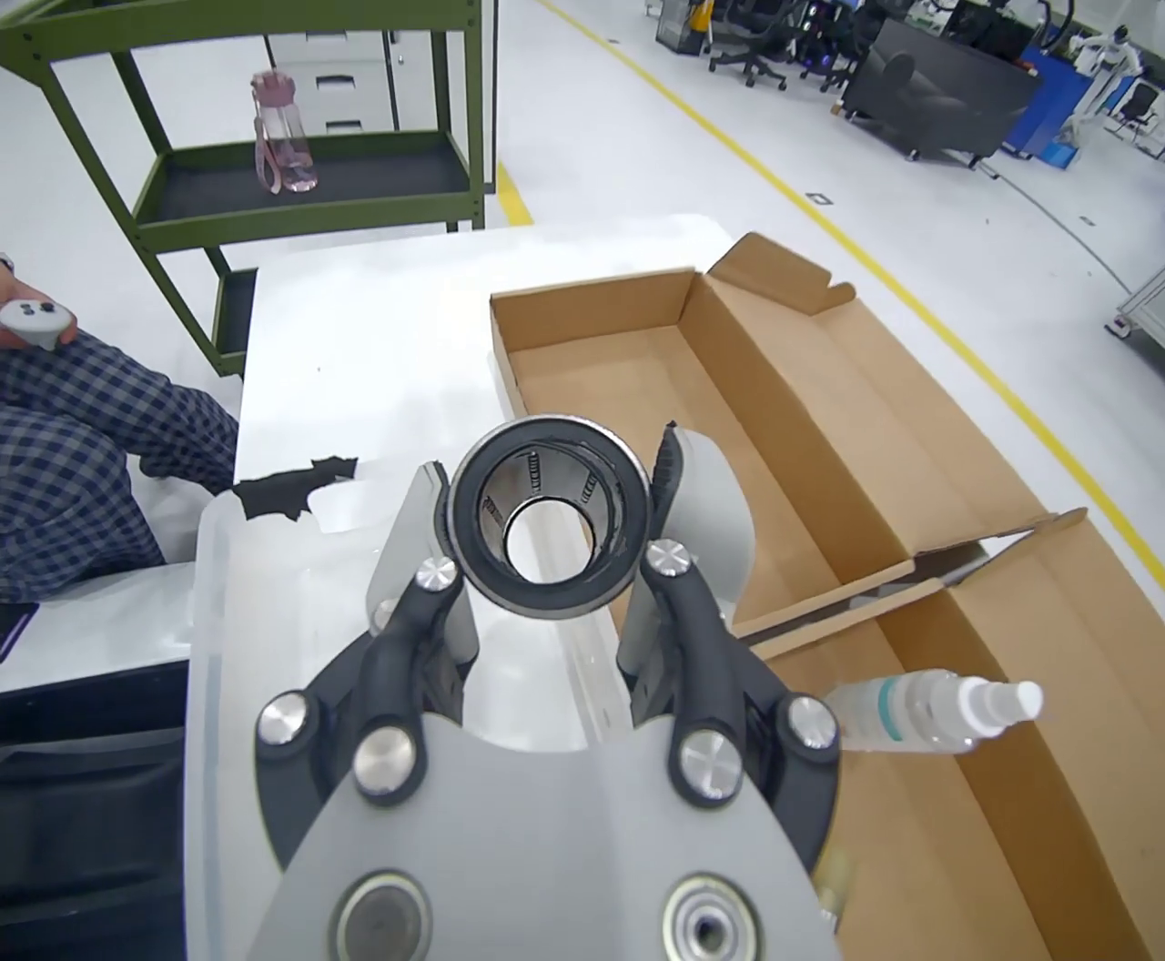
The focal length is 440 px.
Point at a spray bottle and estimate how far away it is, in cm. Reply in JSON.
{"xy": [929, 706], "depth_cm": 19.3}
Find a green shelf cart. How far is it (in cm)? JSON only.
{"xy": [352, 213], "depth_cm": 83.0}
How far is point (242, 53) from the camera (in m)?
2.590
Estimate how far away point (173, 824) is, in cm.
45.8
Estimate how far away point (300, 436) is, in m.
0.376
